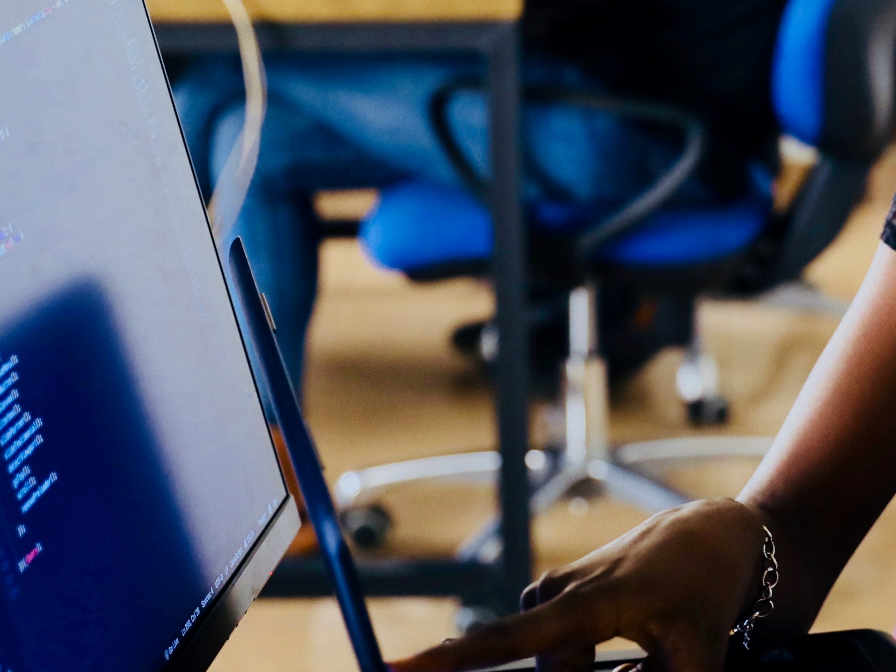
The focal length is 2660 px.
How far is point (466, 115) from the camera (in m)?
2.63
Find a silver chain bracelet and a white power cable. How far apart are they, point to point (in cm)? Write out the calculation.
Silver chain bracelet: pixel (765, 594), depth ≈ 164.9 cm
White power cable: pixel (251, 93), depth ≈ 258.6 cm
Offset in the image plane ≈ 51.8 cm
Depth offset = 258.6 − 164.9 = 93.7 cm
Straight-line distance = √(offset in the image plane² + depth offset²) = √(51.8² + 93.7²) = 107.1 cm
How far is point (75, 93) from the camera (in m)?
1.50
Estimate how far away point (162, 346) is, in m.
1.54
